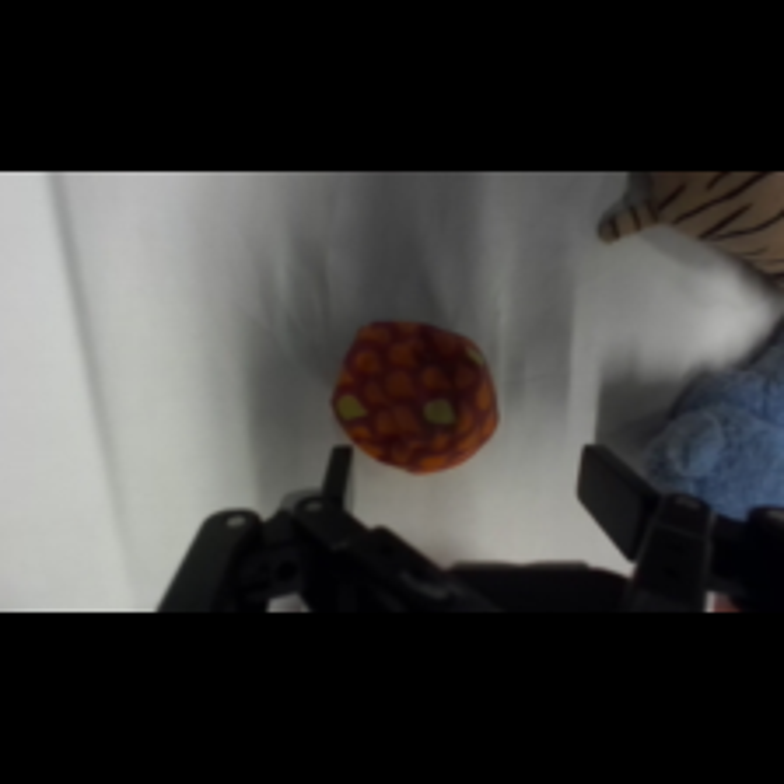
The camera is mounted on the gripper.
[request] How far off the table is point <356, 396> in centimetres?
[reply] ~3.7 centimetres
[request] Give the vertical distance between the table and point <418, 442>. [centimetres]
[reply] ~4.8 centimetres
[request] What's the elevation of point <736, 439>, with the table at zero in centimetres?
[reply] ~5.7 centimetres
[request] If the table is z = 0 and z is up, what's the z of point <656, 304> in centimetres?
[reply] ~0.0 centimetres
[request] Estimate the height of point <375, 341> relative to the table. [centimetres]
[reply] ~3.5 centimetres
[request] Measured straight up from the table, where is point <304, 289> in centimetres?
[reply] ~0.0 centimetres
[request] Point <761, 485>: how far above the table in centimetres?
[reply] ~6.7 centimetres
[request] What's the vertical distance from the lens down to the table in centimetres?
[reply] ~20.2 centimetres
